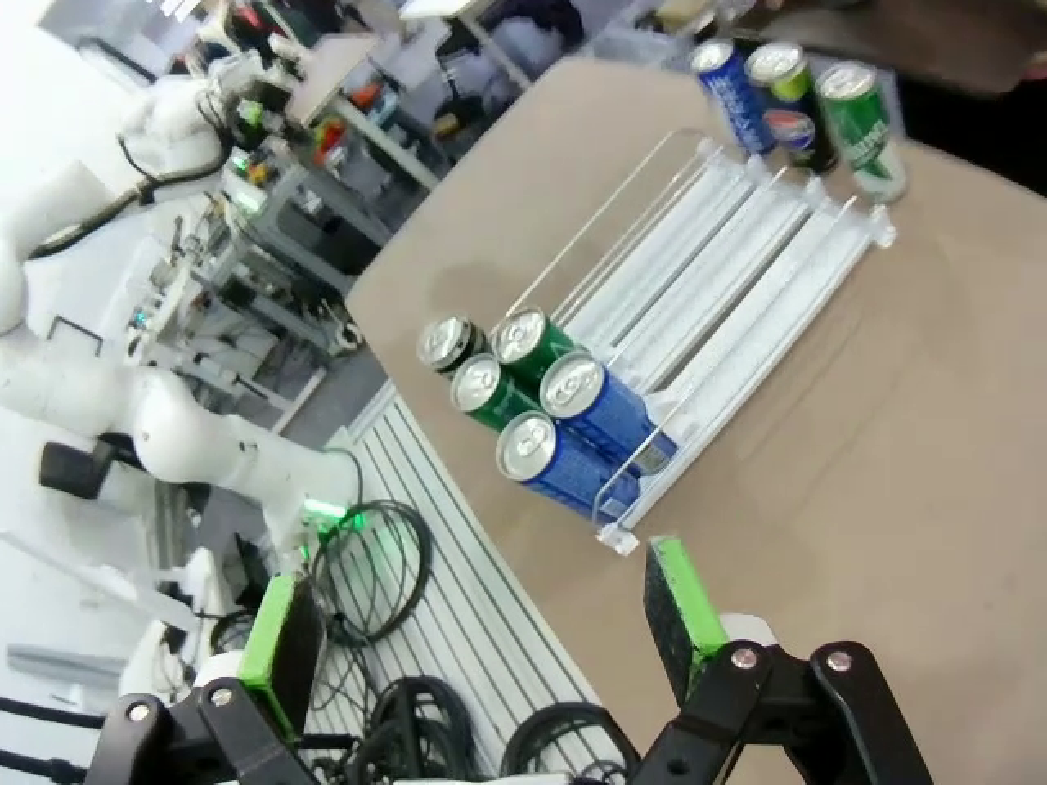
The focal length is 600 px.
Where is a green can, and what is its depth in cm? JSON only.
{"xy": [485, 391], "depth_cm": 46.7}
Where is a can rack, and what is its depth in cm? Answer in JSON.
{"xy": [710, 285], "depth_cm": 54.6}
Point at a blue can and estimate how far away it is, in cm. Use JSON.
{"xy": [717, 64], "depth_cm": 49.1}
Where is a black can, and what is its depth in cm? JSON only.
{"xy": [779, 72], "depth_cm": 43.5}
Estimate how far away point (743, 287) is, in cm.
52.2
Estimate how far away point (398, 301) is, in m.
0.884
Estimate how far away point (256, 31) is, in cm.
323.1
